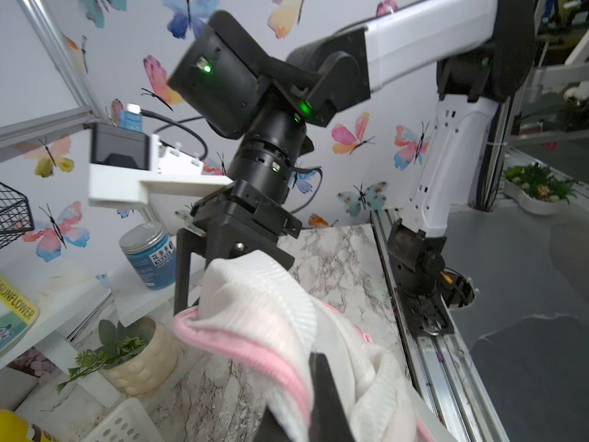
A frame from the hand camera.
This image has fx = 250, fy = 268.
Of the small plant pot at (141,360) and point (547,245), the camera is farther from point (547,245).
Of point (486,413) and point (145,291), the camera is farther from point (145,291).
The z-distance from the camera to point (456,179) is 35.3cm.
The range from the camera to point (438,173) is 35.4cm.
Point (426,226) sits 38.0cm from the camera.
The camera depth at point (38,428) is 34.0cm.
